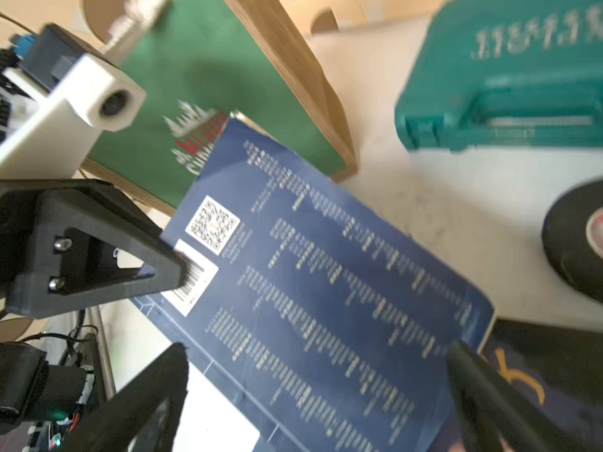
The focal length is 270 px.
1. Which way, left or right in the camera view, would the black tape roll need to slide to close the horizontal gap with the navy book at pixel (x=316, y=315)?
left
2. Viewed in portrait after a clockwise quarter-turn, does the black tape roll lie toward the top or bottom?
bottom
